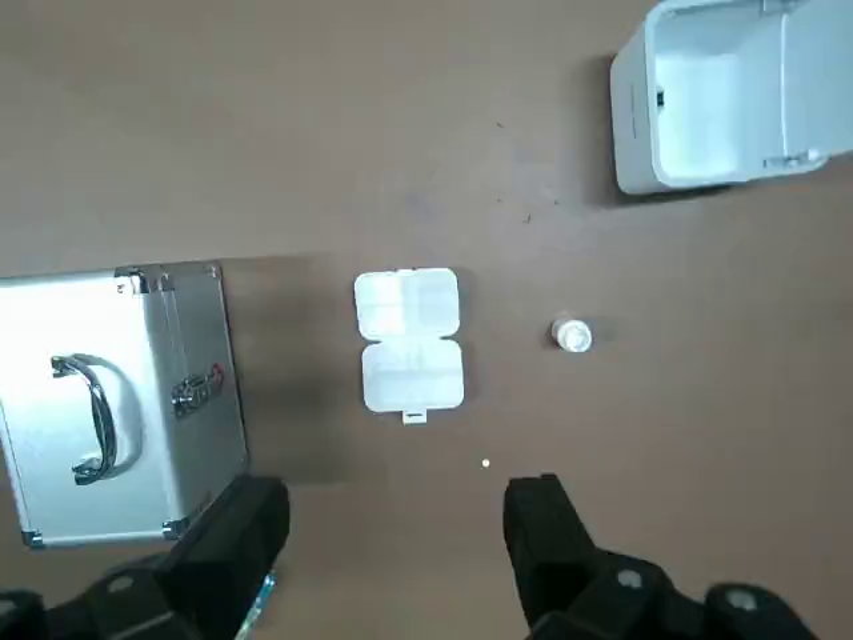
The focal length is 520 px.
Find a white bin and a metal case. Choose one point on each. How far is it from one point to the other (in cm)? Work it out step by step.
White bin: pixel (733, 90), depth ≈ 52.0 cm
Metal case: pixel (123, 416), depth ≈ 44.0 cm
Difference in the image plane ≈ 65.5 cm
Depth difference = 52.0 − 44.0 = 8.0 cm
Total distance = √(difference in the image plane² + depth difference²) = √(65.5² + 8.0²) = 66.0 cm
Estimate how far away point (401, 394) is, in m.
0.575
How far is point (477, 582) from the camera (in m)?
0.624
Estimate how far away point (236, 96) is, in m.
0.547
